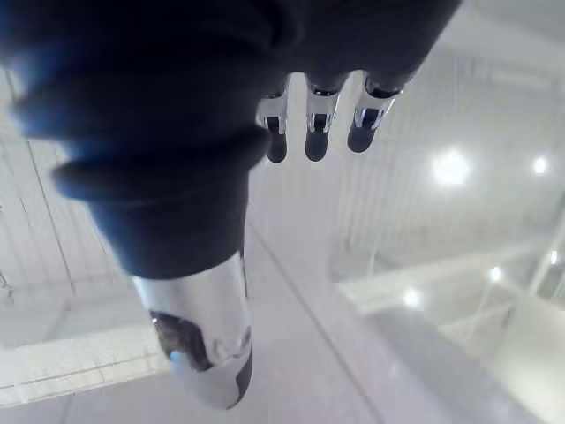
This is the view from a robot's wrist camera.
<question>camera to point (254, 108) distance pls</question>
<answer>0.058 metres</answer>
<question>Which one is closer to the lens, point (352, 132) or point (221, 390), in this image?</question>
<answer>Point (221, 390)</answer>
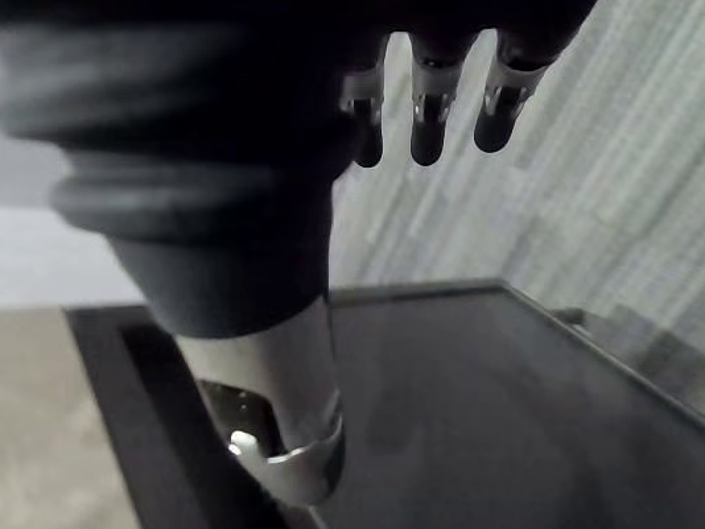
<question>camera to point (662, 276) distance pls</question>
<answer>0.511 metres</answer>
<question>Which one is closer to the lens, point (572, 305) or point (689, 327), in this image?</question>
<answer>Point (689, 327)</answer>
